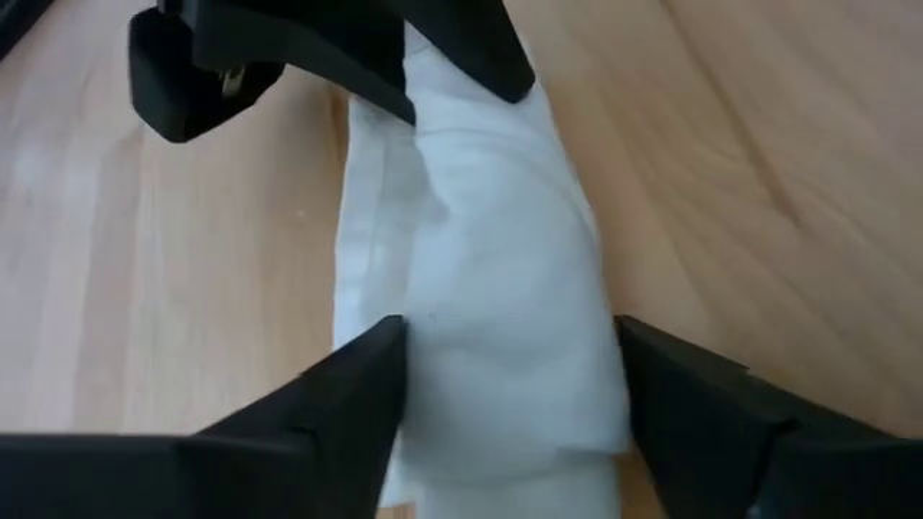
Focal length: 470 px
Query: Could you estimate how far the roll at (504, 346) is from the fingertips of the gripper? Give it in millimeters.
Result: ~10 millimeters
